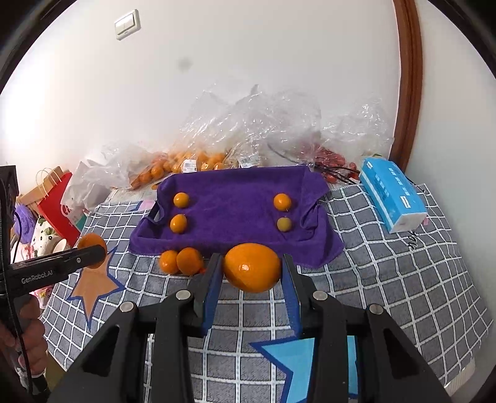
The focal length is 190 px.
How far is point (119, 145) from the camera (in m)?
0.391
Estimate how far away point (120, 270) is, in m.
0.291
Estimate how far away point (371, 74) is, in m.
0.353
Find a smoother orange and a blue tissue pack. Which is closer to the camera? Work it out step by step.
Smoother orange: at (252, 266), depth ≈ 10.4 cm
Blue tissue pack: at (402, 210), depth ≈ 24.4 cm
Compare the depths: 10.4 < 24.4
Closer to the camera: smoother orange
